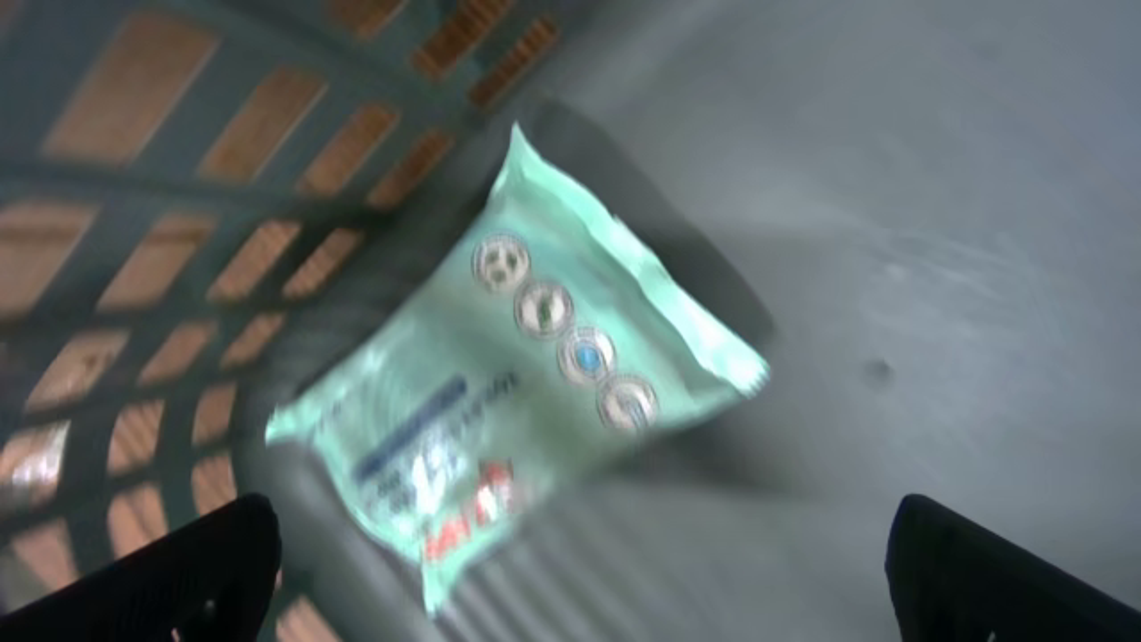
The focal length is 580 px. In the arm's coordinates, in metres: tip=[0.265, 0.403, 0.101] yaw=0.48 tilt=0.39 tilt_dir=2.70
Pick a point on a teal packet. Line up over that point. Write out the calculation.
Teal packet: at (548, 355)
Spot straight below the gripper: (619, 428)
Offset right in the picture ≈ -0.018 m
Offset up in the picture ≈ 0.017 m
Picture right, in the arm's axes = (cos(yaw), sin(yaw)) = (cos(0.48), sin(0.48)) = (0.887, 0.462)
Picture up, in the arm's axes = (-sin(yaw), cos(yaw)) = (-0.462, 0.887)
Move = offset right × picture right + offset up × picture up = -0.018 × (0.887, 0.462) + 0.017 × (-0.462, 0.887) = (-0.024, 0.007) m
Goal = tip + move = (0.265, 0.403) + (-0.024, 0.007) = (0.241, 0.410) m
Length of the move = √((-0.024)² + 0.007²) = 0.025 m
Lined up already (within 0.02 m)? 0.025 ≥ 0.02, so no
